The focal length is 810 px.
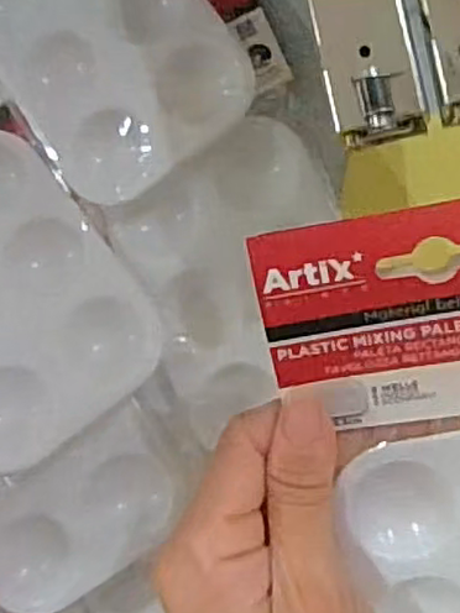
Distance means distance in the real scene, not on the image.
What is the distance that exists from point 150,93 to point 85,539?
0.175 m

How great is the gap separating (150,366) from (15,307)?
56 millimetres

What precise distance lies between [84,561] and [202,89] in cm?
18.9

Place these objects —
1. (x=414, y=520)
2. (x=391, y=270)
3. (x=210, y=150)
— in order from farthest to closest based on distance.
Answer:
(x=210, y=150)
(x=414, y=520)
(x=391, y=270)

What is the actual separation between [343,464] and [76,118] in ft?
0.566

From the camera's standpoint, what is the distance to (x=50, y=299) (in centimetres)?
31.8

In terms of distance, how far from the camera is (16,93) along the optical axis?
0.327 meters

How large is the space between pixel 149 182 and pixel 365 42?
0.419 feet

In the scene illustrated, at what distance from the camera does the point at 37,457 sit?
1.040 feet

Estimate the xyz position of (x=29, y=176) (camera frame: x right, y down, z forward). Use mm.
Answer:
(-80, -53, 329)

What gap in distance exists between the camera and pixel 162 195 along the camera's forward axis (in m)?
0.316

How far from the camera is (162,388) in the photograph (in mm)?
322

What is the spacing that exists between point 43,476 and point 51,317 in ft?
0.199

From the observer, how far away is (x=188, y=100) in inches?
12.24

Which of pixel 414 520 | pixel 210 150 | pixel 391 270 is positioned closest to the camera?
pixel 391 270

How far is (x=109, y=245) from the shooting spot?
321mm

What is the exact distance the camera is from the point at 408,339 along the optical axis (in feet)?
0.739

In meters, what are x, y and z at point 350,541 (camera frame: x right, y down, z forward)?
(0.036, 0.070, 0.245)

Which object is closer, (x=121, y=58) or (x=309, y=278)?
(x=309, y=278)

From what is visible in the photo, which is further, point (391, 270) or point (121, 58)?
point (121, 58)

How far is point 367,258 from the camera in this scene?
0.713 ft

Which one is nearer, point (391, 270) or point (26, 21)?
point (391, 270)

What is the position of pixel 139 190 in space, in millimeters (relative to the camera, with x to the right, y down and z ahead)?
(-35, -46, 316)
